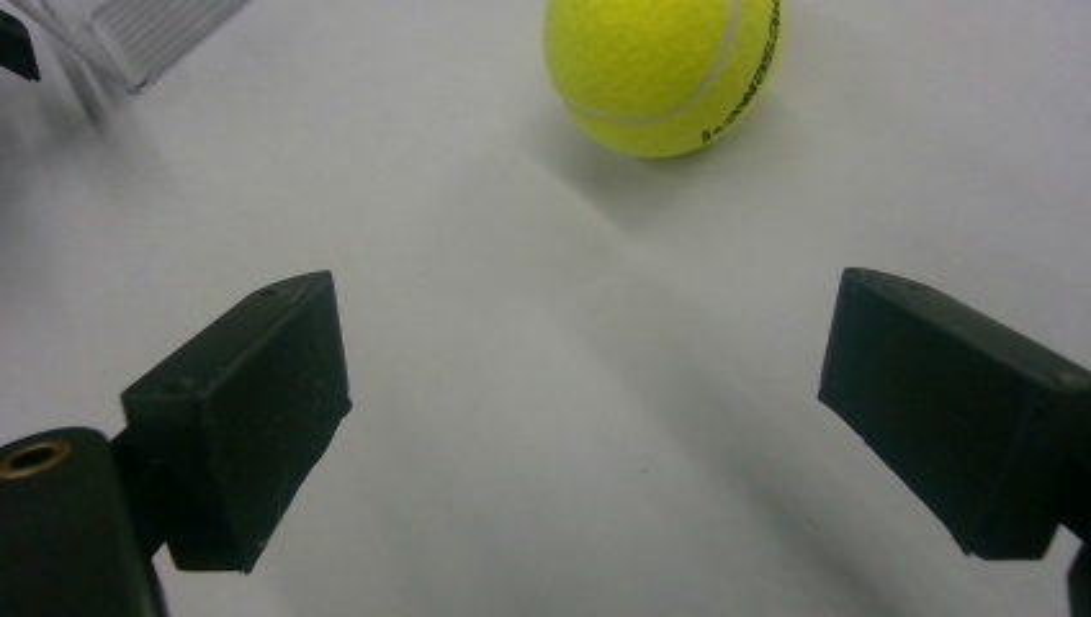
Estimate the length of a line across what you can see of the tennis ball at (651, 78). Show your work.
Actual size ~ 5.7 cm
Edge pixels: (551, 78), (765, 78)
Size in the image = 765 - 551 = 214 px
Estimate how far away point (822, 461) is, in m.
0.14
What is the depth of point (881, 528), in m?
0.13
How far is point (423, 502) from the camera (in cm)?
15.9
